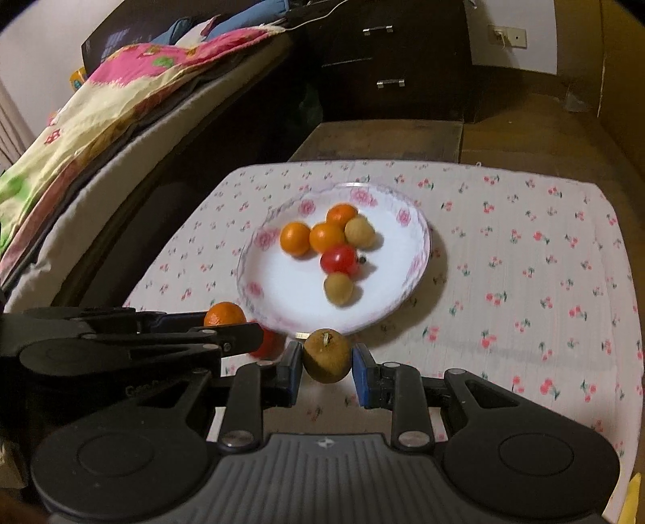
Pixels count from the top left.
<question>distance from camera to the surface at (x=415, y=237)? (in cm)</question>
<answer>26.8</answer>
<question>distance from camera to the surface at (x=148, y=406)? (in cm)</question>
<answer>6.6</answer>
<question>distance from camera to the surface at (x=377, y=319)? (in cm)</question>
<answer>21.8</answer>
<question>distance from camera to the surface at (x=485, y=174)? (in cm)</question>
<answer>31.0</answer>
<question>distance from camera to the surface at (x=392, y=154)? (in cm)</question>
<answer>41.7</answer>
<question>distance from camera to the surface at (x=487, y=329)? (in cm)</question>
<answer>21.9</answer>
